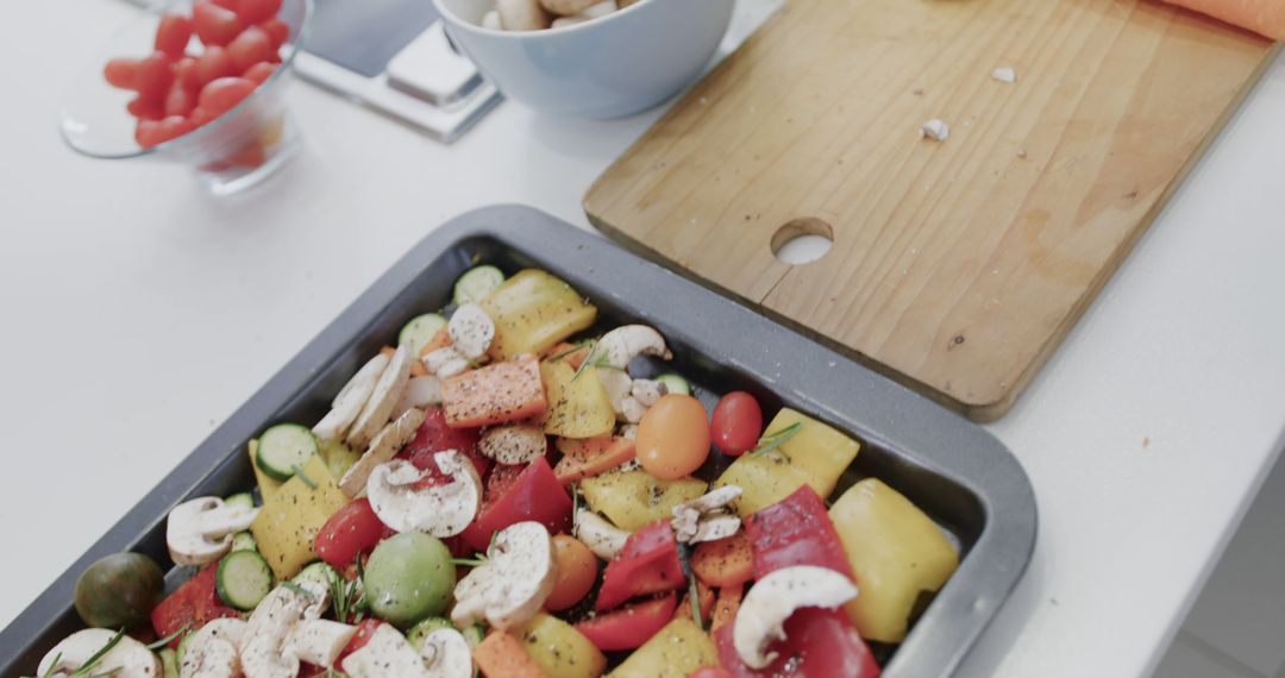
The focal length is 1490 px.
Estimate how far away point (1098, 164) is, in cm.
60.0
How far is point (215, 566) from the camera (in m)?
0.585
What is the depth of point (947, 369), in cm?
55.6
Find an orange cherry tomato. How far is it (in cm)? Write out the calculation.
Pixel: (674, 437)
Edge pixels: (659, 478), (688, 396)
Span in the image = √((688 − 659)² + (478 − 396)²) = 87 px
True span ≈ 3.2 cm
Depth = focal length × true span ÷ span in the image = 1490 × 3.2 ÷ 87 = 54.8 cm
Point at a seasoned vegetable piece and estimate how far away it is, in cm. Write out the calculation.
Pixel: (889, 556)
Edge pixels: (876, 479), (902, 639)
Span in the image = √((902 − 876)² + (639 − 479)²) = 162 px
True span ≈ 5.5 cm
Depth = focal length × true span ÷ span in the image = 1490 × 5.5 ÷ 162 = 50.6 cm
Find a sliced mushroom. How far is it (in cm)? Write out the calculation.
Pixel: (782, 607)
Edge pixels: (733, 645), (833, 570)
Span in the image = √((833 − 733)² + (645 − 570)²) = 125 px
True span ≈ 4.1 cm
Depth = focal length × true span ÷ span in the image = 1490 × 4.1 ÷ 125 = 48.9 cm
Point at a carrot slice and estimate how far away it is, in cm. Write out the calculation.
Pixel: (494, 394)
Edge pixels: (443, 407), (543, 382)
Span in the image = √((543 − 443)² + (407 − 382)²) = 103 px
True span ≈ 4.0 cm
Depth = focal length × true span ÷ span in the image = 1490 × 4.0 ÷ 103 = 57.9 cm
